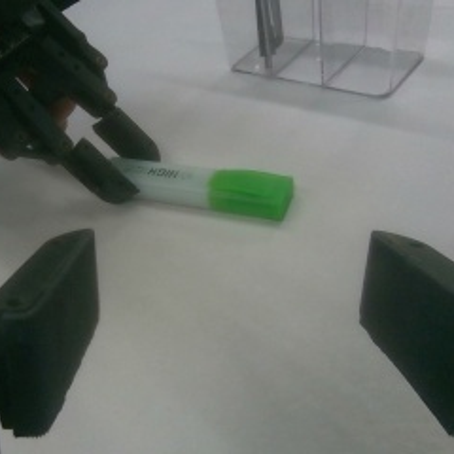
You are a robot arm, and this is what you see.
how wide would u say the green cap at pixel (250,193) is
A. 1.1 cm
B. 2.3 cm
B
